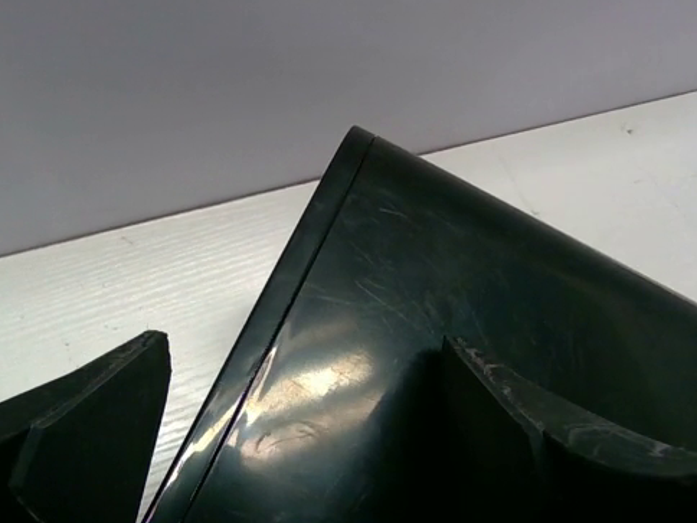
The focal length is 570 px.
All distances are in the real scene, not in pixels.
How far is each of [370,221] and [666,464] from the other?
0.100 metres

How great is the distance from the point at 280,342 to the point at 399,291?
0.035 m

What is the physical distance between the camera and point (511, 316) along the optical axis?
15.5cm

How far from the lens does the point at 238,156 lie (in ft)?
1.047

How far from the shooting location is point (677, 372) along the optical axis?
16.2 cm

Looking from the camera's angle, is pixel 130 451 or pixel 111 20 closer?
pixel 130 451

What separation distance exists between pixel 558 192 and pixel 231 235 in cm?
24.5

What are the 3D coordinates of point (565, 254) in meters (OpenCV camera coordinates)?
(0.064, -0.002, 0.170)

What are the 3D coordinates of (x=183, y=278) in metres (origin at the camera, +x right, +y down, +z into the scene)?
(-0.097, 0.010, 0.327)

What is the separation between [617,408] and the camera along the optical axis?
152 millimetres

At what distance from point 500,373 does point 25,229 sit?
0.278 metres

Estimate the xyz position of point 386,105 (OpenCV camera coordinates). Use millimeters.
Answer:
(22, -90, 334)

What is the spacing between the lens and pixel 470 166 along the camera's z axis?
41.6 centimetres

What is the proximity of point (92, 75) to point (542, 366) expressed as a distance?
196 millimetres

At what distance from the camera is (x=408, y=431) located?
0.436 ft

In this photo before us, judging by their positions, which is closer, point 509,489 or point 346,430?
point 509,489

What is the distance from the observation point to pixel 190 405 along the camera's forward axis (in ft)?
0.988

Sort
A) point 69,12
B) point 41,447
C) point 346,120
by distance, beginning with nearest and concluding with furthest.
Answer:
point 41,447 → point 69,12 → point 346,120

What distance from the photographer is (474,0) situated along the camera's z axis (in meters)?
0.277

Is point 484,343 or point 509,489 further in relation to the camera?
point 484,343

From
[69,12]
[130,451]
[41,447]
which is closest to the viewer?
[41,447]

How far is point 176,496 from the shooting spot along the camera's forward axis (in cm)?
11.2

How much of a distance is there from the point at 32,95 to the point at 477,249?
0.180m
